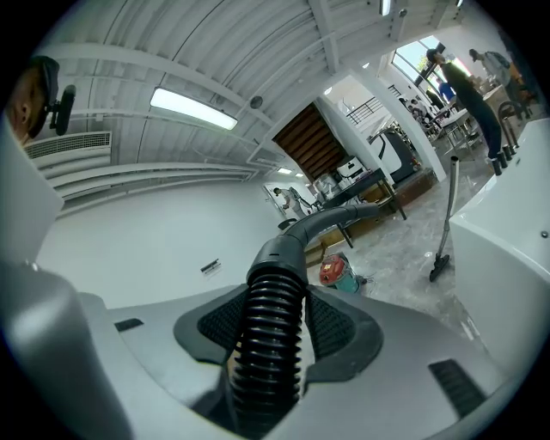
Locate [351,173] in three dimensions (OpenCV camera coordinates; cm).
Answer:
(173.0, -113.8, 270.4)

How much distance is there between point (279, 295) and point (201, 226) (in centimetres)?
224.8

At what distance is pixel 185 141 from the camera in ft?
5.215

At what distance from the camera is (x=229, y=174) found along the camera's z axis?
2.908 m

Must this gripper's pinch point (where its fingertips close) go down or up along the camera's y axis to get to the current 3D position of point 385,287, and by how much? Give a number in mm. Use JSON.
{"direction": "down", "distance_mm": 532}

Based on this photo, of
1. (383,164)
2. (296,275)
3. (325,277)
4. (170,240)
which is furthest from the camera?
(383,164)

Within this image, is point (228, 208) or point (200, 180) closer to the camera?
point (200, 180)

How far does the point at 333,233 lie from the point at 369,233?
66.7 cm

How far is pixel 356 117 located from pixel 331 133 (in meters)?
5.627

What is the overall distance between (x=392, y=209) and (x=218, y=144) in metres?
3.396

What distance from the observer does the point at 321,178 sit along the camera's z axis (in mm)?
3176

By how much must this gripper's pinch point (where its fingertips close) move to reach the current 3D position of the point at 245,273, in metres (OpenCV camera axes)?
(-0.524, 0.818, 1.949)

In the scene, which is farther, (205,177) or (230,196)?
(230,196)

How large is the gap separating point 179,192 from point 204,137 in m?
1.042

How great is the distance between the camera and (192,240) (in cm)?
173.0

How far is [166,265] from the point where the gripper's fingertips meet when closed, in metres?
1.897

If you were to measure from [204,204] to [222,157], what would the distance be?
1157 mm

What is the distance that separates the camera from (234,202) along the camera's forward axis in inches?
111.21

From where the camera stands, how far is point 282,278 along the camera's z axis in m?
0.098

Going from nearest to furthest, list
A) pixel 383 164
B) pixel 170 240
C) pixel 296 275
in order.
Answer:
pixel 296 275 → pixel 170 240 → pixel 383 164

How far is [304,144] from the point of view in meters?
3.161

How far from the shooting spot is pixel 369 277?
3.735 ft

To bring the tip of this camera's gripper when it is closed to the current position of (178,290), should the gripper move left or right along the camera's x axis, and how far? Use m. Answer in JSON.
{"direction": "left", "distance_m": 1.197}

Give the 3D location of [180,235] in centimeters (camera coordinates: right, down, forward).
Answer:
(-141.1, 19.4, 163.1)

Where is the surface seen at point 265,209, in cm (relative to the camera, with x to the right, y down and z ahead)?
(-31.0, -34.5, 359.1)

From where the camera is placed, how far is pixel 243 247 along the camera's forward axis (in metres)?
2.349

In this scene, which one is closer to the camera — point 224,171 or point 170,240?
point 170,240
